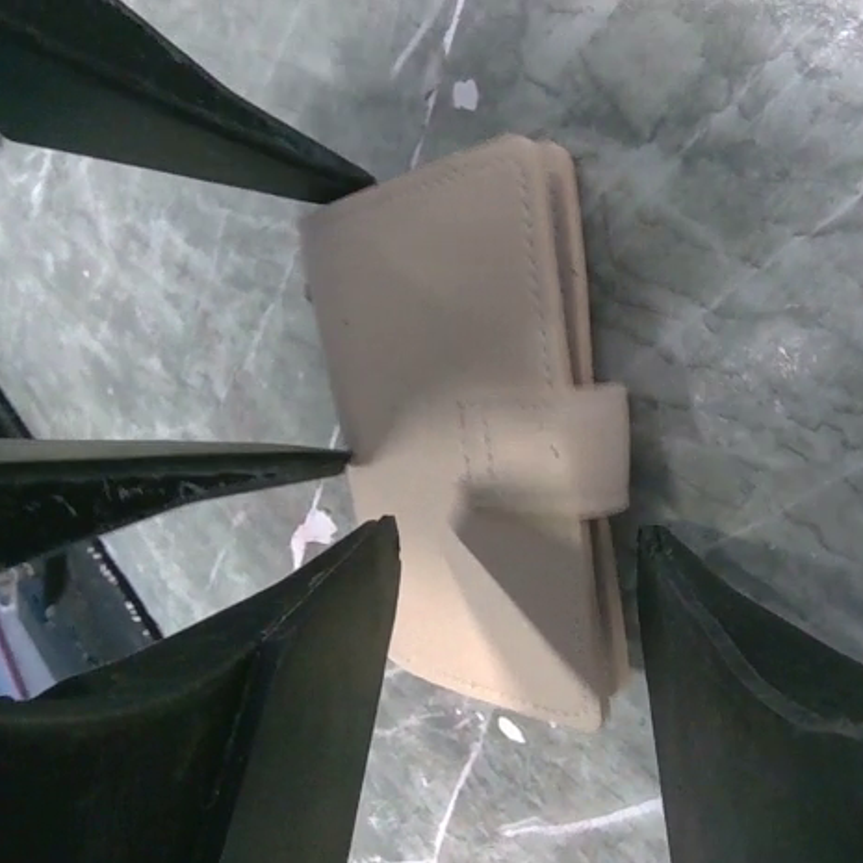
Q: Tell me how long the tan card holder is, end to end. (Unit: inches)
A: 4 in
Q: Need depth of the tan card holder from the camera. (Unit: inches)
A: 6 in
